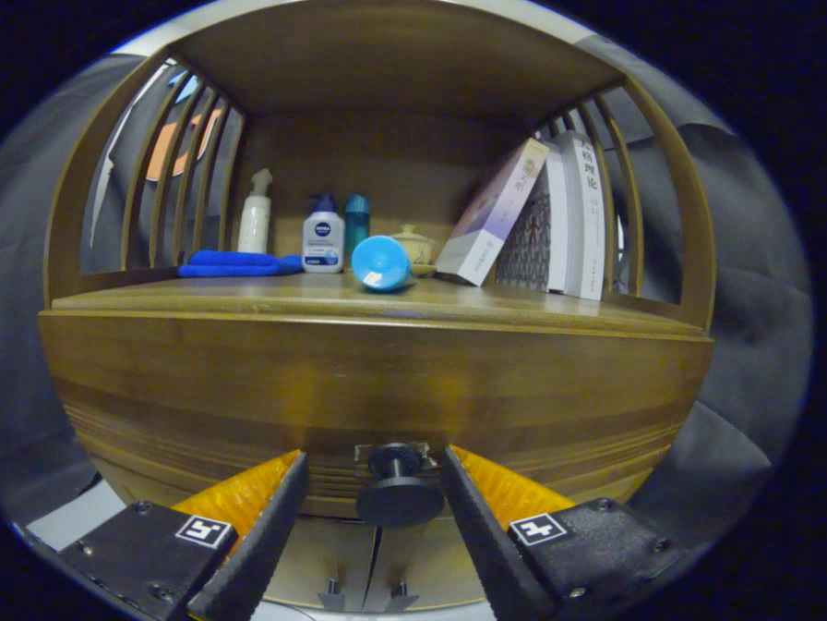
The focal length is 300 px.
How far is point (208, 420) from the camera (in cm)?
13.1
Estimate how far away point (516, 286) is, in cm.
37.4
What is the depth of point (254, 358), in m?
0.12
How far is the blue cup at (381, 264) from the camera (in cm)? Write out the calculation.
Actual size: about 3.1 cm
Opposite edges: (352, 272), (408, 257)
Size in the image = sqrt((408 - 352)^2 + (272 - 257)^2) = 58 px
Depth = focal length * actual size / size in the image = 300 * 3.1 / 58 = 16.0 cm
